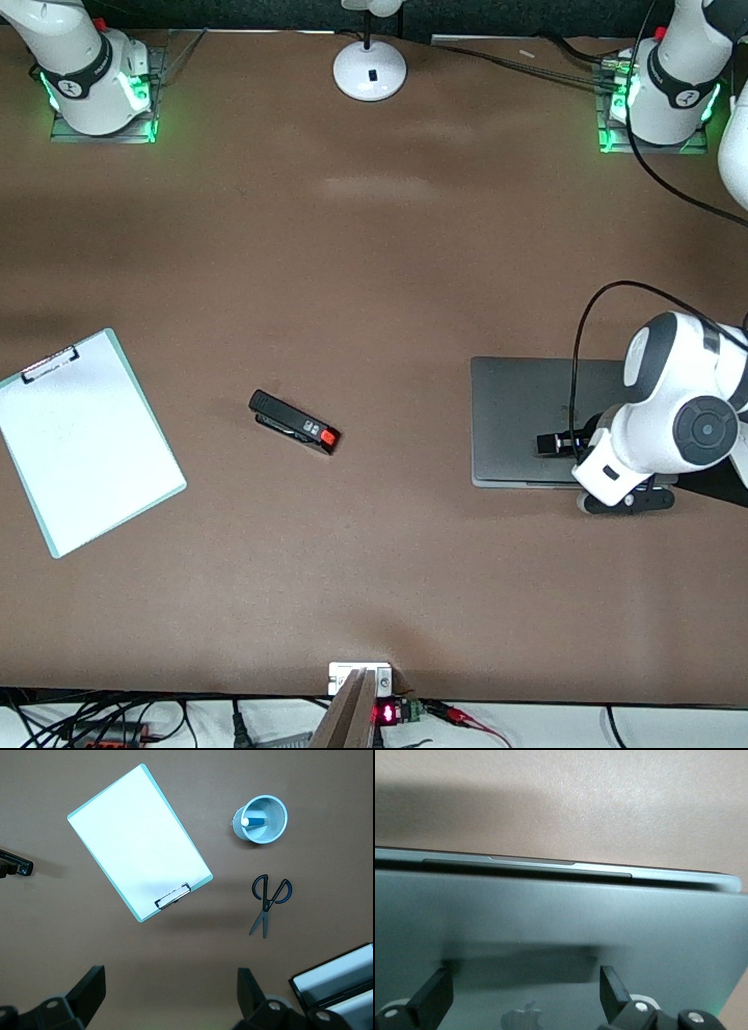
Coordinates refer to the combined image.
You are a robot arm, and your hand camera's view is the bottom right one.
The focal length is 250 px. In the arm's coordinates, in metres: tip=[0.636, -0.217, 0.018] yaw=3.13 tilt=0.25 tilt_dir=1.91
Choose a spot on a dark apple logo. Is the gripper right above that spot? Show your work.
Dark apple logo: at (525, 1019)
Going straight down, the gripper lands at: (527, 972)
Gap right in the image ≈ -0.004 m
Gap up in the image ≈ -0.036 m
Image right, in the arm's axes = (cos(yaw), sin(yaw)) = (cos(3.13), sin(3.13)) = (-1.000, 0.012)
Image up, in the arm's axes = (-sin(yaw), cos(yaw)) = (-0.012, -1.000)
Move = gap right × image right + gap up × image up = -0.004 × (-1.000, 0.012) + (-0.036) × (-0.012, -1.000) = (0.004, 0.036) m
New position = tip + move = (0.636, -0.217) + (0.004, 0.036) = (0.640, -0.181) m
Distance to move = √(0.004² + 0.036²) = 0.036 m
Lined up (within 0.02 m)? 0.036 ≥ 0.02, so no
